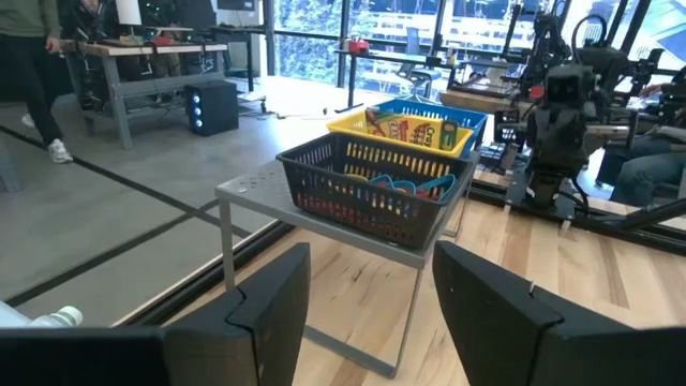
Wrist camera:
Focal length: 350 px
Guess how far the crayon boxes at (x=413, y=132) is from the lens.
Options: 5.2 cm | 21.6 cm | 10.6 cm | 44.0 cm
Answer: 44.0 cm
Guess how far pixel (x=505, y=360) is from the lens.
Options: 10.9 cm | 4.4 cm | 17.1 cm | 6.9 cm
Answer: 6.9 cm
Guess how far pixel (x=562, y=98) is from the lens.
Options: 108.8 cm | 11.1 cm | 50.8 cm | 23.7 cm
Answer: 50.8 cm
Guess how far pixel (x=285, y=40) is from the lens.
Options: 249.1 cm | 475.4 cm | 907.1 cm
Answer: 475.4 cm
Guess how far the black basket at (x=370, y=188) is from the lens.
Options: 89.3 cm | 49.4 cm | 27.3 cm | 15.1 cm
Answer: 27.3 cm
